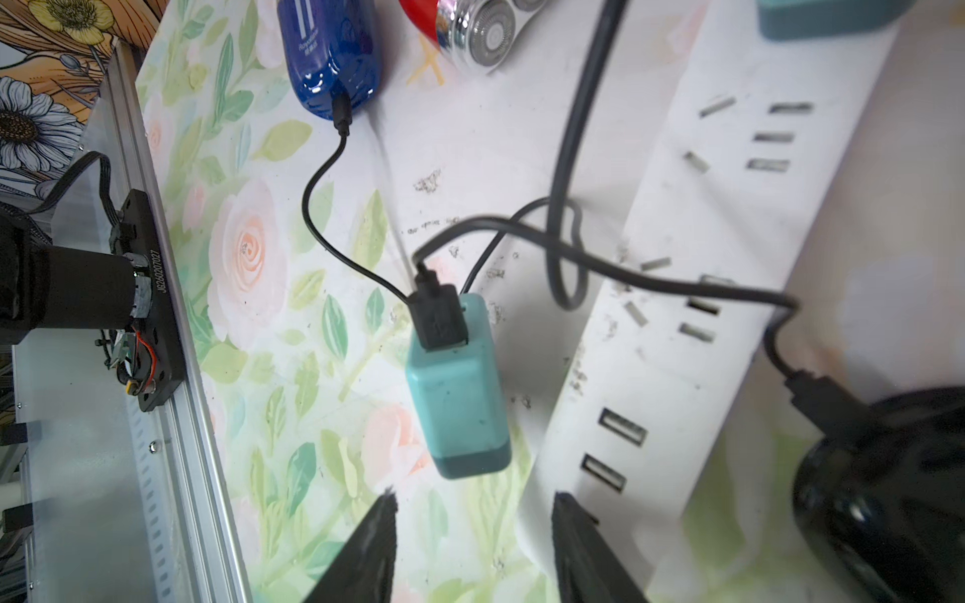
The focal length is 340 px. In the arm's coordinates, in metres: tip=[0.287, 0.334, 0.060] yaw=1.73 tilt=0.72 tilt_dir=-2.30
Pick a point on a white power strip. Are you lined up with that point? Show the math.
White power strip: at (769, 103)
Where the gripper would land, going straight down: (535, 457)
Gap right in the image ≈ 0.073 m
Gap up in the image ≈ 0.100 m
Image right, in the arm's axes = (cos(yaw), sin(yaw)) = (cos(1.73), sin(1.73)) = (-0.159, 0.987)
Image up, in the arm's axes = (-sin(yaw), cos(yaw)) = (-0.987, -0.159)
Move = gap right * image right + gap up * image up = 0.073 * (-0.159, 0.987) + 0.100 * (-0.987, -0.159) = (-0.110, 0.056) m
New position = tip + move = (0.287, 0.334) + (-0.110, 0.056) = (0.177, 0.390) m
Distance to move = sqrt((-0.110)^2 + 0.056^2) = 0.123 m
Lined up (within 0.02 m)? 0.123 >= 0.02, so no
